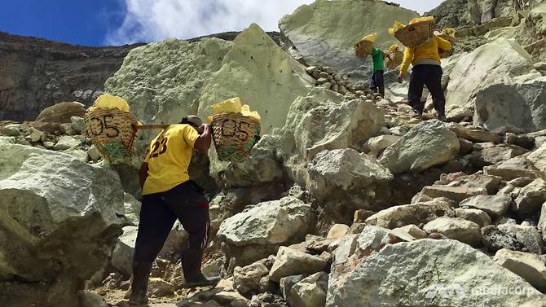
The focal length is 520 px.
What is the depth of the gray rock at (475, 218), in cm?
302.0
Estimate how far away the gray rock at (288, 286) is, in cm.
291.0
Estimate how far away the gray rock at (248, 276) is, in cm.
323.4
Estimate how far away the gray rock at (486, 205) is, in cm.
317.2
